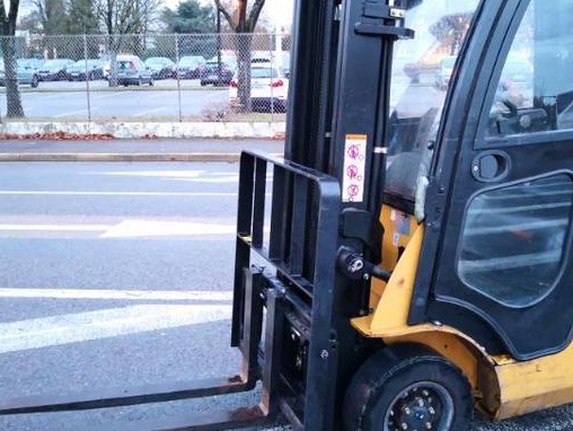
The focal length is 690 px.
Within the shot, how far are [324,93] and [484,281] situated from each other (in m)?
1.10

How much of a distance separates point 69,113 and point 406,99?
71.0ft

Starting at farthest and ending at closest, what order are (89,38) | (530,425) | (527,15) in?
(89,38)
(530,425)
(527,15)

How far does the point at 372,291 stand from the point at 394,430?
0.63 m

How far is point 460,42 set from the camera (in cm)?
291

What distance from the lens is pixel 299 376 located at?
327cm

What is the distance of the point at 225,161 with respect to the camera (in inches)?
561

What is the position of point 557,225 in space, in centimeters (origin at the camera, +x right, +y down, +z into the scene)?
(124, 4, 310)

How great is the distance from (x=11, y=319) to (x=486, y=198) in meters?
3.73

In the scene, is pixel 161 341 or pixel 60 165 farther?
pixel 60 165

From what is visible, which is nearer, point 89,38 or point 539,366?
point 539,366

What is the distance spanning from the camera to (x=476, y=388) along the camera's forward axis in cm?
327

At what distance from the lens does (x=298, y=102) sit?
3.26 meters

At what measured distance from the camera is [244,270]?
3.82m

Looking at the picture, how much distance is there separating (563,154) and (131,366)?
9.33 feet

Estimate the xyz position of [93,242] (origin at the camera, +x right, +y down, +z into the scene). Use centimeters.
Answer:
(-202, 28, 739)

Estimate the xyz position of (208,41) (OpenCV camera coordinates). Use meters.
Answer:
(-2.01, -4.48, 17.87)

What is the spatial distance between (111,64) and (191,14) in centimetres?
5156

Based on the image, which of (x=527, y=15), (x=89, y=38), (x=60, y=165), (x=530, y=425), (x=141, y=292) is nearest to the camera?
(x=527, y=15)

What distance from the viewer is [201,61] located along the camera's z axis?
19.0 meters

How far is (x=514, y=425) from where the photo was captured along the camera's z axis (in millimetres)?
3538

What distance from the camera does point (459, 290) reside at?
295 cm
